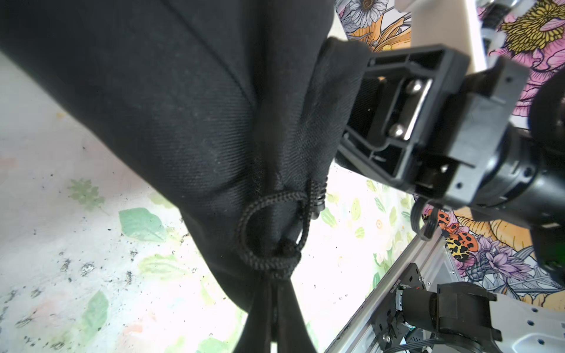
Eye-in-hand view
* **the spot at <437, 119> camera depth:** 10 cm.
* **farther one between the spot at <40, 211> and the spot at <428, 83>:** The spot at <40, 211>.
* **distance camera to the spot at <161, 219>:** 23 cm.
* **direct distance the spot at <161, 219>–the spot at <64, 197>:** 9 cm.
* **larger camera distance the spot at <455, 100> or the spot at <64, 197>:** The spot at <64, 197>.
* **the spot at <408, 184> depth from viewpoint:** 11 cm.
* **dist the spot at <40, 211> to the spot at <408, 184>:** 30 cm.
